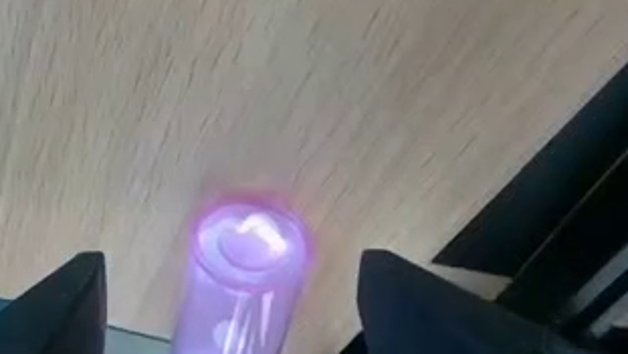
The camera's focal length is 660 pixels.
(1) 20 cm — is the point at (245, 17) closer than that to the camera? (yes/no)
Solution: yes
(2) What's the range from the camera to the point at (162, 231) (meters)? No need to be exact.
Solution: 0.13 m
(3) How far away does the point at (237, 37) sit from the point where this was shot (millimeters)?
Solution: 103 mm
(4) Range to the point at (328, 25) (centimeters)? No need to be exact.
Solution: 10 cm
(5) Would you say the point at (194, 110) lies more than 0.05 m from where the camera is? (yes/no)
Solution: yes
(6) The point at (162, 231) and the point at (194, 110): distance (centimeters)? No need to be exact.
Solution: 3 cm
